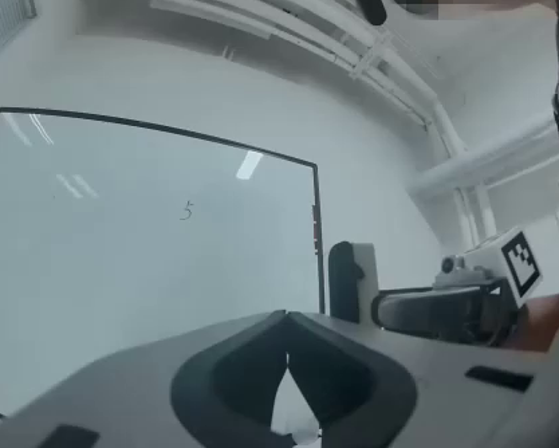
Q: Estimate the distance from the camera to point (176, 110).
[a] 90.6 cm
[b] 46.1 cm
[c] 23.5 cm
A: [a]
Q: Let me know the depth of the whiteboard at (125, 270).
[a] 21.4 cm
[b] 42.4 cm
[c] 83.8 cm
A: [b]
Q: I want to know how far point (409, 341) is from the whiteboard at (125, 270).
[a] 56.0 cm
[b] 38.7 cm
A: [a]
Q: Work out how much farther point (203, 94) lies from the camera than point (417, 295) does.
[a] 47.1 cm
[b] 85.8 cm
A: [b]
Q: Distance of point (125, 94) from the lens?
[a] 80.0 cm
[b] 122.8 cm
A: [a]
Q: What's the camera depth reading for point (409, 341)?
[a] 6.2 cm
[b] 3.5 cm
A: [a]
